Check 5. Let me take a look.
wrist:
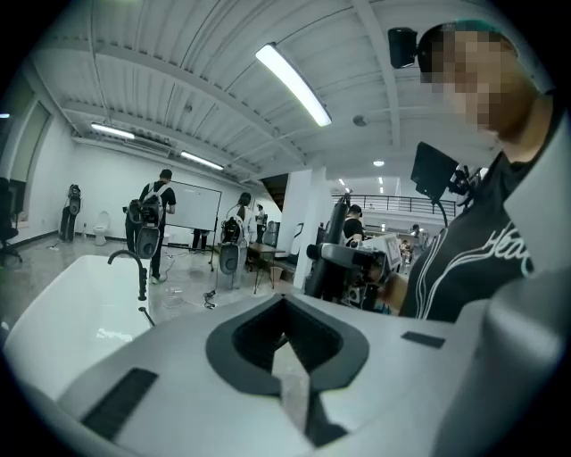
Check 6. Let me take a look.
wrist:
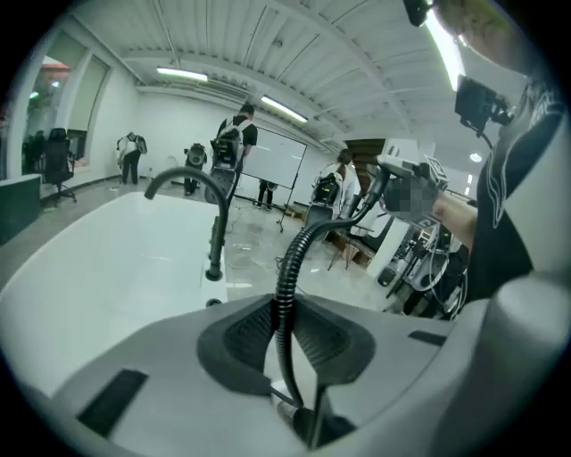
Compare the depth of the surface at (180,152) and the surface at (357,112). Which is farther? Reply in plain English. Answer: Of the surface at (180,152) and the surface at (357,112), the more remote from the camera is the surface at (180,152).
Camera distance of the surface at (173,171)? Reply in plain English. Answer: Looking through the camera, the surface at (173,171) is about 0.7 ft away.
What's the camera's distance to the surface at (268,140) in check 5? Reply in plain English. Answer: The photo places the surface at (268,140) in check 5 at a depth of 7.9 ft.
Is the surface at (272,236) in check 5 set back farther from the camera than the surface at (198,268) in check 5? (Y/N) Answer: Y.
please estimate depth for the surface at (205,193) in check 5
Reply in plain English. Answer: The surface at (205,193) in check 5 lies at roughly 8.0 ft from the camera.
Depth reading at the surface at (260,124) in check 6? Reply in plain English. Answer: Measured from the camera, the surface at (260,124) in check 6 is 10.5 ft away.
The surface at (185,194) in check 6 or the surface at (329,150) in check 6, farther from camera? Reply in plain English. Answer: Of the surface at (185,194) in check 6 and the surface at (329,150) in check 6, the more distant from the viewpoint is the surface at (329,150) in check 6.
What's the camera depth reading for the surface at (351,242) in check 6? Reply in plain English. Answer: Along the camera's viewing axis, the surface at (351,242) in check 6 is 8.1 ft out.
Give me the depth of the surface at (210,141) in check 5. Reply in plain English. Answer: The camera sees the surface at (210,141) in check 5 at a depth of 8.3 ft.
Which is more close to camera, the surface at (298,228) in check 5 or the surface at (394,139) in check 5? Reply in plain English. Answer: Between the surface at (298,228) in check 5 and the surface at (394,139) in check 5, the one closer to the camera is the surface at (394,139) in check 5.
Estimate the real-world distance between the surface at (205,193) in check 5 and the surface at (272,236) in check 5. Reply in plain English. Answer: Taking depth into account, the surface at (205,193) in check 5 and the surface at (272,236) in check 5 are 8.1 ft apart.
